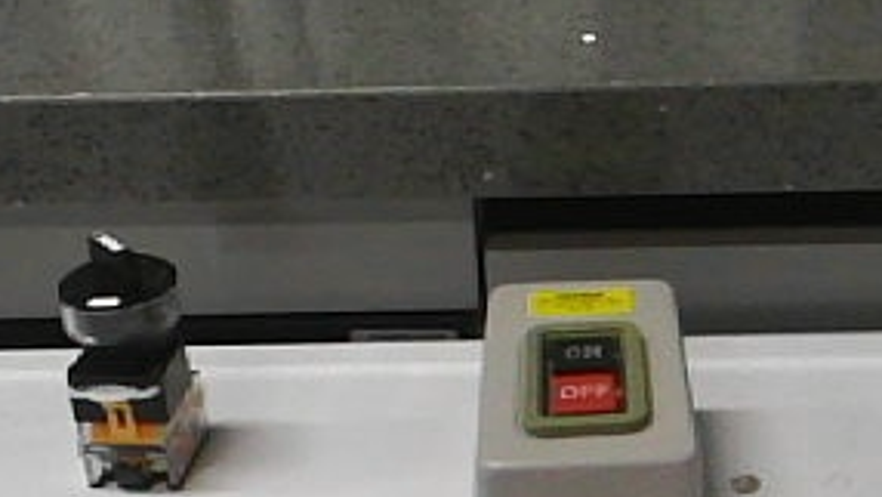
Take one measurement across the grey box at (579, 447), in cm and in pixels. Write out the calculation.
Actual span ≈ 5.6 cm
Edges: (479, 447), (701, 447)
Span in the image = 701 - 479 = 222 px
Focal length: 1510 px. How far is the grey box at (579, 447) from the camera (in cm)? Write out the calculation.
Distance = focal length × actual span / span in the image = 1510 × 5.6 / 222 = 38.1 cm
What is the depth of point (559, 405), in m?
0.40
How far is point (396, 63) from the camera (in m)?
0.52
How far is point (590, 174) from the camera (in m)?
0.50
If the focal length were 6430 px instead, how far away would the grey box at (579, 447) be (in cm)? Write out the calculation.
Distance = focal length × actual span / span in the image = 6430 × 5.6 / 222 = 162.2 cm
